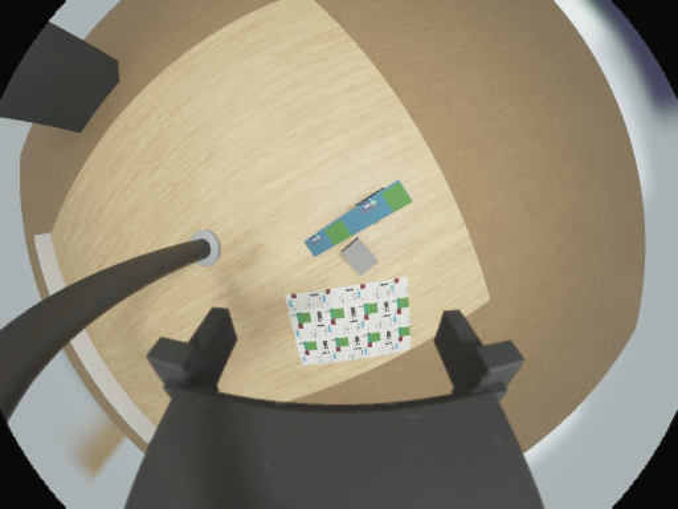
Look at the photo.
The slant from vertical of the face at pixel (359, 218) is 55 deg.
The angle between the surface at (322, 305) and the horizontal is 0 deg.
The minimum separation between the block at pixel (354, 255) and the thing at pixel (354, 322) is 28 millimeters.
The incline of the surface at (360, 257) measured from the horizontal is 0 deg.
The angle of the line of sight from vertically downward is 10 deg.
